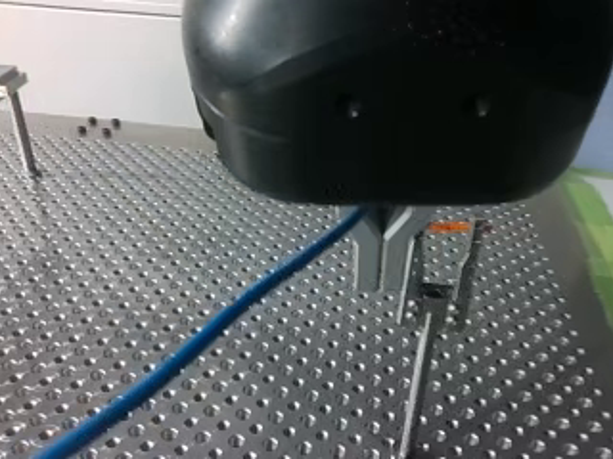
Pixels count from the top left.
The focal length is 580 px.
Distance from the spot at (x=567, y=339) to the clip seen at (x=422, y=345) in cm?

20.1 cm

Find the distance between the clip seen at (x=422, y=345) and the camera. (Unit: cm)

28.4 cm

Where along the depth axis is the spot at (x=592, y=318), counting from the camera in cm?

44.9 cm

Distance from camera to the spot at (x=4, y=150): does it exceed 100 cm? Return a boolean.

False

Let me know the depth of the spot at (x=37, y=117). (Unit: cm)

75.1 cm

